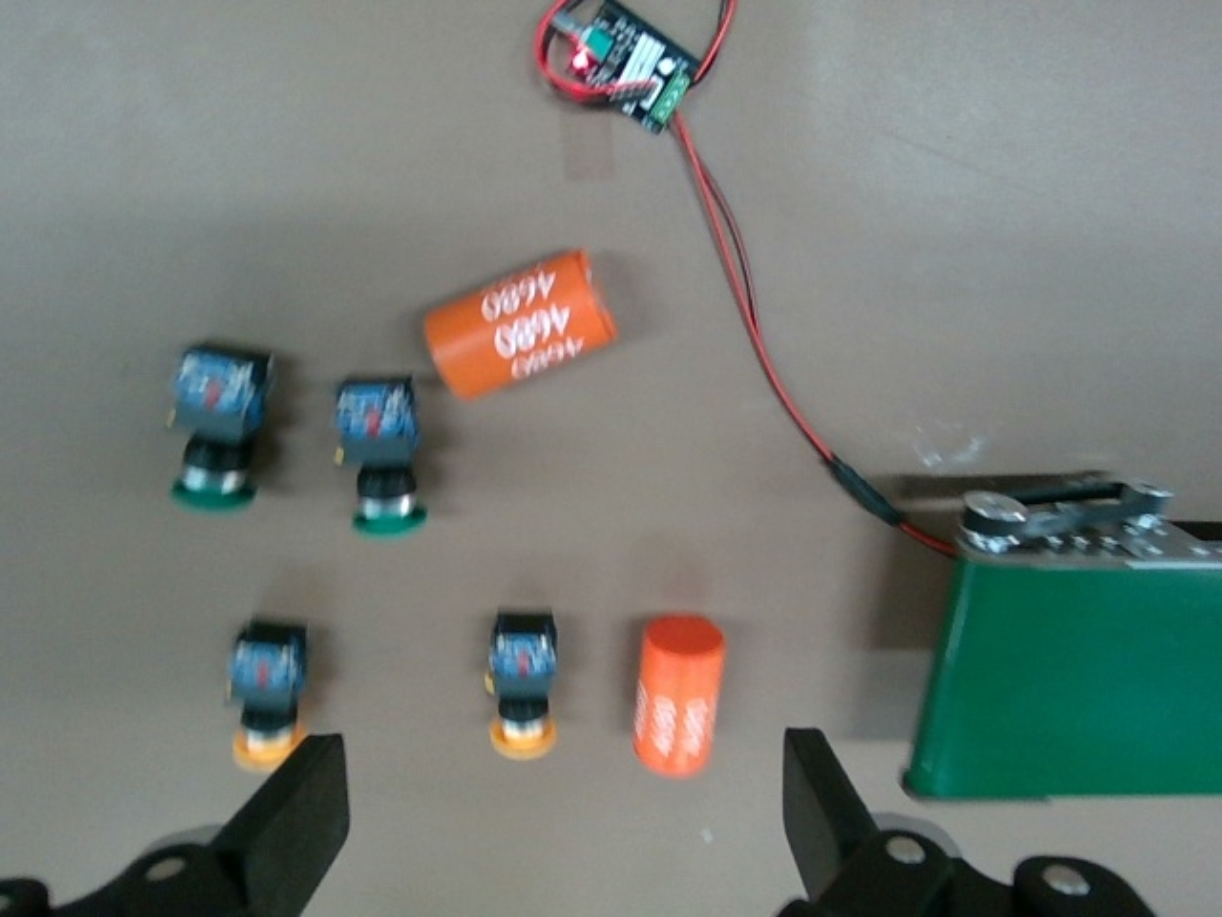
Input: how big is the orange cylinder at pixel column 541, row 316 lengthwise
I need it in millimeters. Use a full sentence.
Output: Along its longest axis, the orange cylinder at pixel column 541, row 316 measures 79 millimeters.
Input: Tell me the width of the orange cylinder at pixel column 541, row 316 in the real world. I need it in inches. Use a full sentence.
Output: The width across the orange cylinder at pixel column 541, row 316 works out to 1.7 inches.
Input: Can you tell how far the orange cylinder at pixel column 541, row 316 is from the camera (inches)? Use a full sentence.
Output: Looking through the camera, the orange cylinder at pixel column 541, row 316 is about 12.9 inches away.
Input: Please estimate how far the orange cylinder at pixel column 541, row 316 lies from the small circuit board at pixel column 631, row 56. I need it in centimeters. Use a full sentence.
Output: A straight line from the orange cylinder at pixel column 541, row 316 to the small circuit board at pixel column 631, row 56 would be 11.7 centimeters long.
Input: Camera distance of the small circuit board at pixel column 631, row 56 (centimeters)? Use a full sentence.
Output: Relative to the camera, the small circuit board at pixel column 631, row 56 sits at a depth of 31.6 centimeters.
